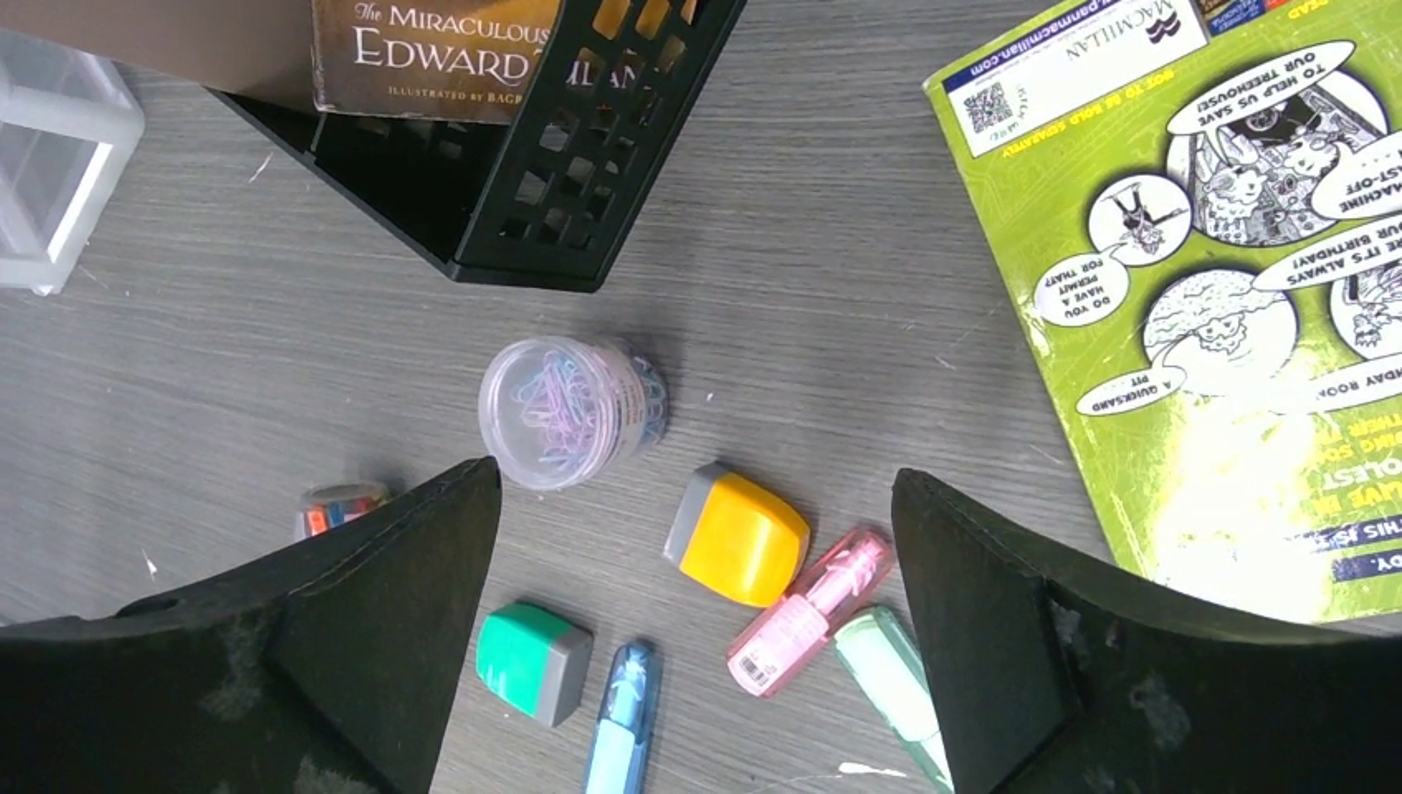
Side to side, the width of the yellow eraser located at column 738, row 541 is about 5.3 centimetres.
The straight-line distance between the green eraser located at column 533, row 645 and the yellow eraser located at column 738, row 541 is 11.9 centimetres.
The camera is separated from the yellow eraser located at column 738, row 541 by 27.8 centimetres.
